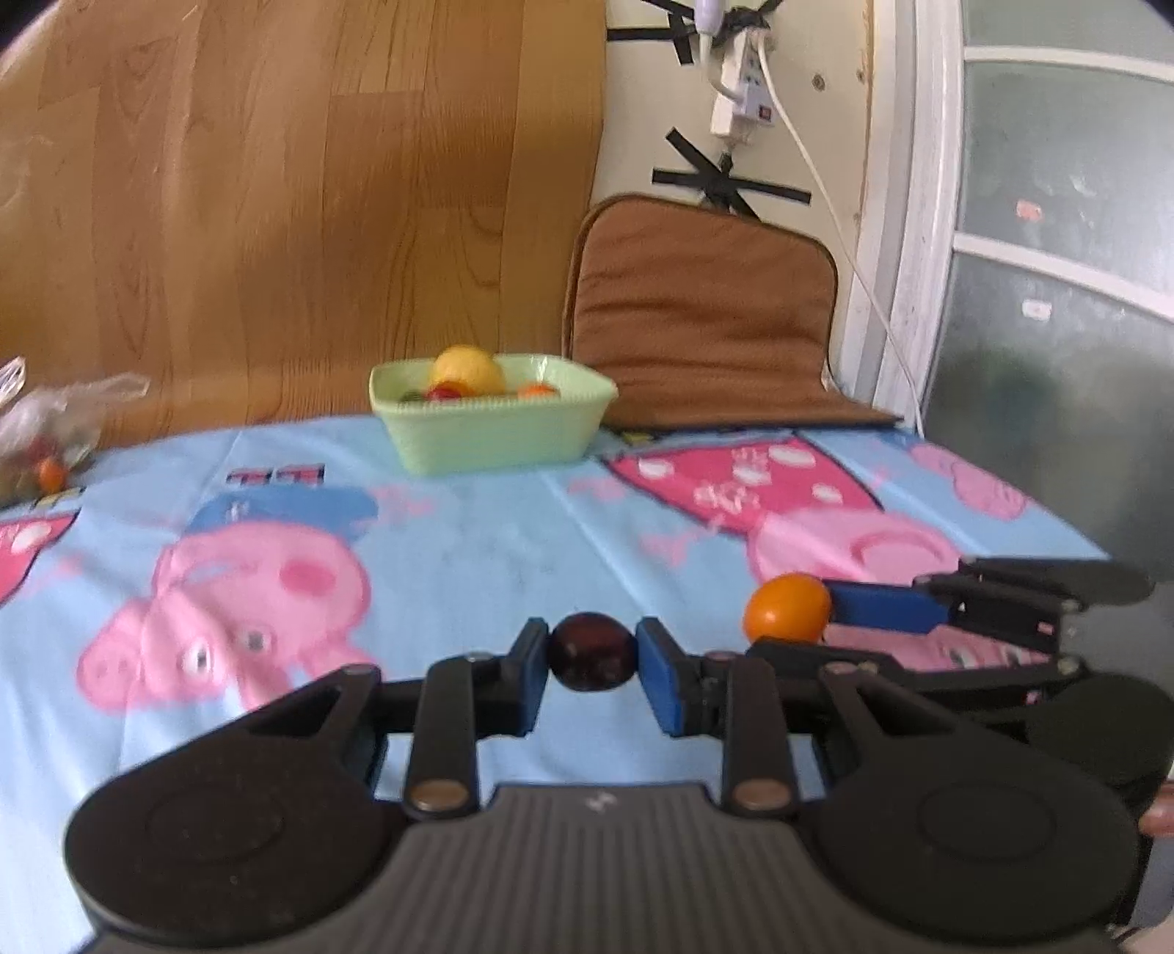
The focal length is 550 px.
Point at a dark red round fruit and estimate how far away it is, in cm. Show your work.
Location: (593, 652)
Edge pixels: (592, 612), (592, 692)
Apparent size = 692 - 612 = 80 px
Real size ≈ 2.2 cm
Distance = focal length × real size / apparent size = 550 × 2.2 / 80 = 15.1 cm
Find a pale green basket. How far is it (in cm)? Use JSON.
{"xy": [492, 412], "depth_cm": 33.6}
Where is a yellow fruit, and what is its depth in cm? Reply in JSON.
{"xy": [468, 369], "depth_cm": 41.5}
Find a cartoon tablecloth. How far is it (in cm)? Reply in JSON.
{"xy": [478, 544], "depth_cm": 28.7}
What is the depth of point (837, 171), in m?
0.601
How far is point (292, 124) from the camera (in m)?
0.352
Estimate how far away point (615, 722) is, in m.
0.189
